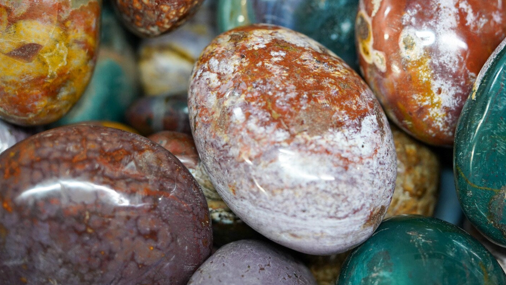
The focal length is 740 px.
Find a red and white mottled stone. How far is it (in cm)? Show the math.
Pixel: (293, 137)
Endpoints: (218, 37), (363, 240)
Size in the image = √((363 - 218)² + (240 - 37)²) = 249 px
Physical size ≈ 5.8 cm
Depth = focal length · physical size / size in the image = 740 · 5.8 / 249 = 17.2 cm
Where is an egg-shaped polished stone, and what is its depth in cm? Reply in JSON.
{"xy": [25, 1], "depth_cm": 17.8}
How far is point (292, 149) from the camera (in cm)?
16.5
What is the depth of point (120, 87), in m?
0.225
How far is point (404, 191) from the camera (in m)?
0.197
